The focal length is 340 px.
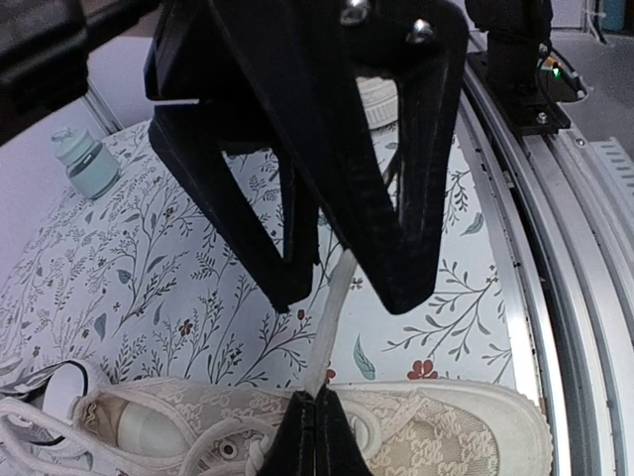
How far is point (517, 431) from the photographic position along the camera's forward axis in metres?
0.106

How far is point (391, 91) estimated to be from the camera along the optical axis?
1.033ft

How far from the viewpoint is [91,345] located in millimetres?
273

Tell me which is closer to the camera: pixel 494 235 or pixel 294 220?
pixel 294 220

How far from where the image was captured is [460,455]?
0.381 feet

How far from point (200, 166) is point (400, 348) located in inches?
6.40

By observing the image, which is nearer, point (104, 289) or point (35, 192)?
point (104, 289)

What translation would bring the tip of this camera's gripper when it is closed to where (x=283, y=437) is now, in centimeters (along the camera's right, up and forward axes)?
(-0.7, 0.5, -2.6)

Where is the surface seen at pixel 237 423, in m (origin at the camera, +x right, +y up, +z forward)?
(-0.035, -0.086, 0.133)

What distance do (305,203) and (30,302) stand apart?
1.558 ft

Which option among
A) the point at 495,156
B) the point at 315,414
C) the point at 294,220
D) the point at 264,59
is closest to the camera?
the point at 264,59

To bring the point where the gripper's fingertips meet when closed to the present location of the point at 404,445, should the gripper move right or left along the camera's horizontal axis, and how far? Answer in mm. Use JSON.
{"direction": "right", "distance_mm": 42}

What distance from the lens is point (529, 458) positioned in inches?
3.83

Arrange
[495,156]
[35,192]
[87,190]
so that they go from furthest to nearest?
[35,192], [87,190], [495,156]

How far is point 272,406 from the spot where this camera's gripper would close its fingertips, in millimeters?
58

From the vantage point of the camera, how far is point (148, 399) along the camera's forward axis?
0.143m

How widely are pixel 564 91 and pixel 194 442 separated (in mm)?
483

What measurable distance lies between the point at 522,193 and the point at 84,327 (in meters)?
0.443

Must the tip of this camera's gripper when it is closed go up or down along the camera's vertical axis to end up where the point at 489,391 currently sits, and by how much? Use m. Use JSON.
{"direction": "down", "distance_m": 0.019}

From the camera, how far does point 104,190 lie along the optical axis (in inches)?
18.11

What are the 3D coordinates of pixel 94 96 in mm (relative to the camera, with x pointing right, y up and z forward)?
(-500, 312, 617)

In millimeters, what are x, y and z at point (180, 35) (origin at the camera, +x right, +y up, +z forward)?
(-33, 50, 70)

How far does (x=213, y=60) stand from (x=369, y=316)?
184 millimetres

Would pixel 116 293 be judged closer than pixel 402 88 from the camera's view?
No

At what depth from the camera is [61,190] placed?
55.4 cm

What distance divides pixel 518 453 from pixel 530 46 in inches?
13.94

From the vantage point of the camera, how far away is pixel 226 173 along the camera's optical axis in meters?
0.104
